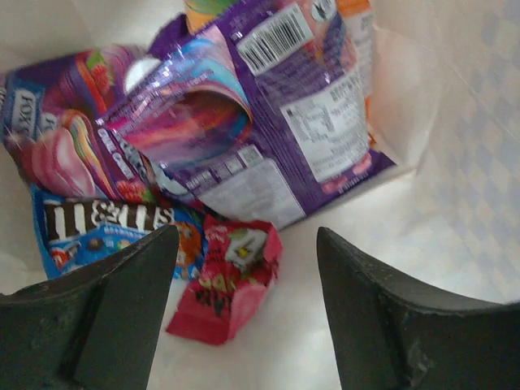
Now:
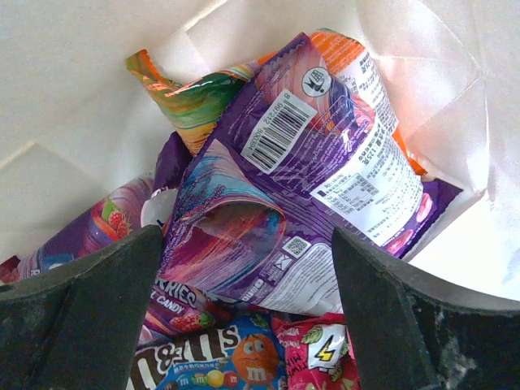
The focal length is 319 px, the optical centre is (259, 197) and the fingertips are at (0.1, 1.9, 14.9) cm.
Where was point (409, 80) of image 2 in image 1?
[392, 56]
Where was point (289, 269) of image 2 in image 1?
[236, 173]
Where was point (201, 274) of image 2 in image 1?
[159, 148]
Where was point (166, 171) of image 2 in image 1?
[164, 43]
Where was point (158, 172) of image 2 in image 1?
[156, 42]
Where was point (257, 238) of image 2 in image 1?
[220, 135]
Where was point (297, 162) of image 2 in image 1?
[282, 74]
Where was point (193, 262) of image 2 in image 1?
[156, 136]
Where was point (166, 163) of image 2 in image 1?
[167, 36]
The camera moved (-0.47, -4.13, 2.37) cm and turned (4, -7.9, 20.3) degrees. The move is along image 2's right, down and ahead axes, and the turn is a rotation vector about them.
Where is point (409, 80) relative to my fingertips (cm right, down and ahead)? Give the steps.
In image 1: (392, 56)
Lens distortion: small
Without the rotation = (392, 56) rotated by (-4, 7.9, -20.3) degrees = (384, 29)
Shift in y = 29 - 80 = -51 px
Pixels from centre = 29 - 197 = -168 px
Depth = (focal length × move down - pixels from centre × move ahead) / shift = (319 × (-4.13) - (-168) × 2.37) / (-51) = (-1317.47 - (-398.16)) / (-51) = -919.31 / (-51) = 18.0 cm
Right of the camera ≈ 8.7 cm
Down from the camera ≈ -6.7 cm
From the fingertips = (right, down, depth) - fingertips = (8.7, -6.7, 18.0) - (0.1, 1.9, 14.9) = (8.6, -8.6, 3.1) cm
Between the fingers? no
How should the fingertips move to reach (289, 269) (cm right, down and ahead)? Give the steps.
In image 1: (236, 173)
Lens distortion: small
Without the rotation = (236, 173) rotated by (-4, 7.9, -20.3) degrees = (276, 197)
Shift in y = 197 - 269 = -72 px
Pixels from centre = 197 - 197 = 0 px
Depth = (focal length × move down - pixels from centre × move ahead) / shift = (319 × (-4.13) - 0 × 2.37) / (-72) = (-1317.47 - 0) / (-72) = -1317.47 / (-72) = 18.3 cm
Right of the camera = (x - centre x) × depth / focal length = (289 - 259) × 18.3 / 319 = 1.7 cm
Down from the camera = (y - centre y) × depth / focal length = (269 - 197) × 18.3 / 319 = 4.1 cm
From the fingertips = (right, down, depth) - fingertips = (1.7, 4.1, 18.3) - (0.1, 1.9, 14.9) = (1.6, 2.2, 3.4) cm
Between the fingers? no
